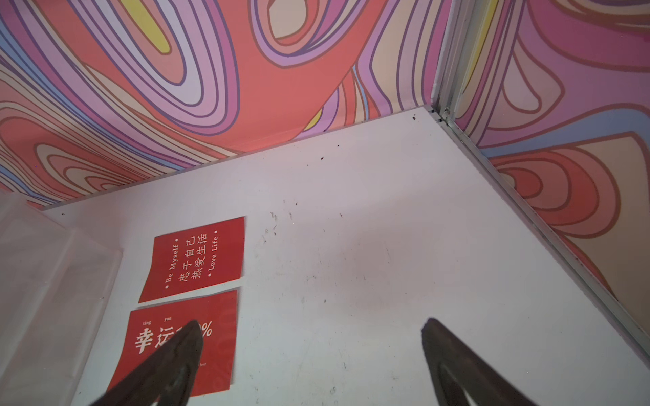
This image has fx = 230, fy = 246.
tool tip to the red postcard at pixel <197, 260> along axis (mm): 198
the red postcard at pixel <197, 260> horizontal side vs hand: left
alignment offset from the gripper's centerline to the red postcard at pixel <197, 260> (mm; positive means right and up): [-171, -130]
